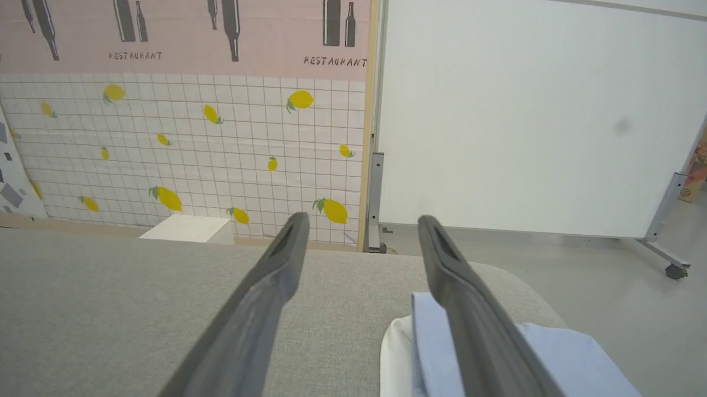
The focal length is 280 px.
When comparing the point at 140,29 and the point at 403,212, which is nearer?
the point at 140,29

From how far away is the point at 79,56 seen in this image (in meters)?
0.79

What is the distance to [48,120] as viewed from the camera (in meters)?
0.89

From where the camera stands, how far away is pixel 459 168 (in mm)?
1012

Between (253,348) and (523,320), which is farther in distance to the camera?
(523,320)

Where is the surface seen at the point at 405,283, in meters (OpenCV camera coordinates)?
(0.073, 0.119, 0.386)

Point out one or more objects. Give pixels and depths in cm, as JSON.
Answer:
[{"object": "garment", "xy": [561, 359], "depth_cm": 28.9}]

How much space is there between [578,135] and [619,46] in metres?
0.29

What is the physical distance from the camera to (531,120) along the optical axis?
92.6 centimetres

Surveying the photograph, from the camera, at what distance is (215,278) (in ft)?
1.21

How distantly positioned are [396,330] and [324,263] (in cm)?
15.9

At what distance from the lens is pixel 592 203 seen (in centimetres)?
102.6

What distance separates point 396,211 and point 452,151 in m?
0.31

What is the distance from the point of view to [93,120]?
0.88 m

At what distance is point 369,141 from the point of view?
33.36 inches

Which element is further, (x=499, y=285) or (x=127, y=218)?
(x=127, y=218)

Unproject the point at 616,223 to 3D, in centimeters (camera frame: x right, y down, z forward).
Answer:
(103.7, 9.8, 104.9)

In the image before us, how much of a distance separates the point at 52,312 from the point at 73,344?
0.234ft
